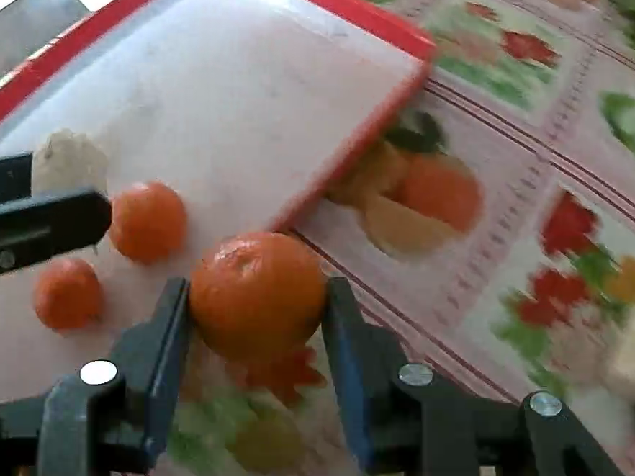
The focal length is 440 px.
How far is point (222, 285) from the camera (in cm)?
10.5
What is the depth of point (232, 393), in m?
0.16
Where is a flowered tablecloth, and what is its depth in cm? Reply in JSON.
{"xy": [584, 153], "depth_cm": 18.8}
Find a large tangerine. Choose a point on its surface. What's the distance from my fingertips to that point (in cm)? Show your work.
Where the fingertips would meet: at (258, 303), depth ≈ 12.9 cm
Large tangerine: at (258, 293), depth ≈ 10.2 cm
Ahead = object depth - fingertip depth = 10.2 - 12.9 = -2.7 cm
Right of the fingertips ≈ 0.0 cm
Down from the fingertips ≈ -1.0 cm
Total distance = sqrt(ahead^2 + right^2 + down^2) = sqrt((-2.7)^2 + 0.0^2 + (-1.0)^2) = 2.9 cm
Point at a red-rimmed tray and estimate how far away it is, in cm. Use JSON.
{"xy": [307, 109], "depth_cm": 23.1}
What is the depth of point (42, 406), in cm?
6.8
